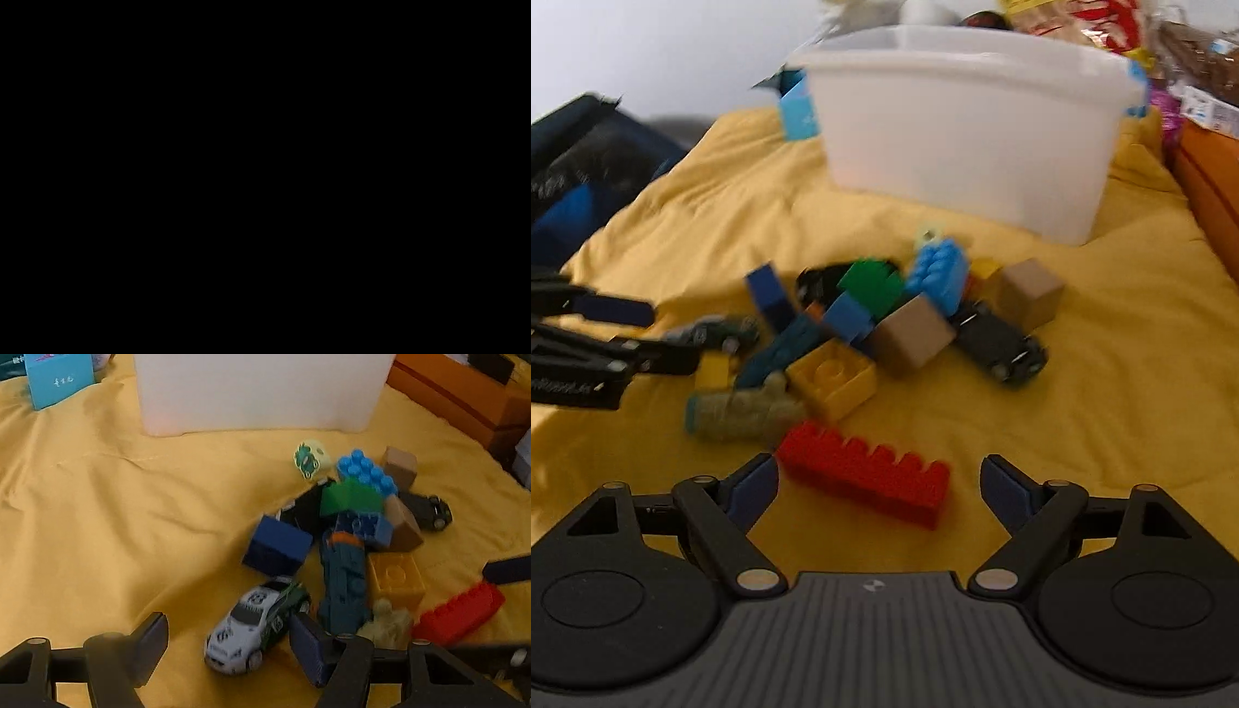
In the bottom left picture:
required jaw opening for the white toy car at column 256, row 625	2.6 centimetres.
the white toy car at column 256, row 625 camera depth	14.8 centimetres.
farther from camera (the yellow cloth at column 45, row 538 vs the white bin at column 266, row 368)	The white bin.
